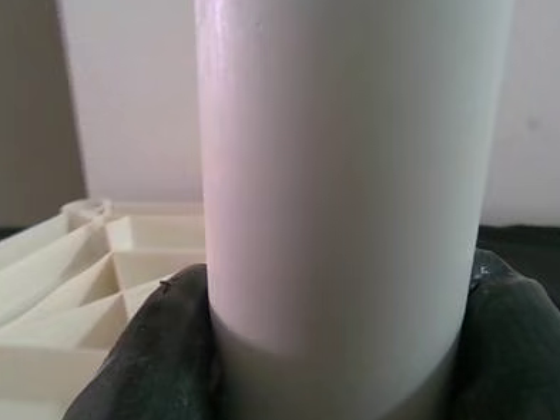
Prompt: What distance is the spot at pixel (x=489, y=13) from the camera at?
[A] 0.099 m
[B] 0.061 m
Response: [B]

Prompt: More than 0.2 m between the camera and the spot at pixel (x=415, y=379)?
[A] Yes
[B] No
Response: [B]

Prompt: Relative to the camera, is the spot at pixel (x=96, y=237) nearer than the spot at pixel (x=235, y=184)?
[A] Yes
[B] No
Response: [B]

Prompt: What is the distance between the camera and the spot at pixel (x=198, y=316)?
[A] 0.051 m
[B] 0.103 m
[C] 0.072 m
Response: [C]

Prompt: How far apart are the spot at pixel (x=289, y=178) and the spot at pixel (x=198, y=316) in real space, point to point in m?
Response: 0.023 m.

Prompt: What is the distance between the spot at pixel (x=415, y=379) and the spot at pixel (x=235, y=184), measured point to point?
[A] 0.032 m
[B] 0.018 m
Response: [A]

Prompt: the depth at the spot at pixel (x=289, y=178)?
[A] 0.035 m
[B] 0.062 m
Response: [B]

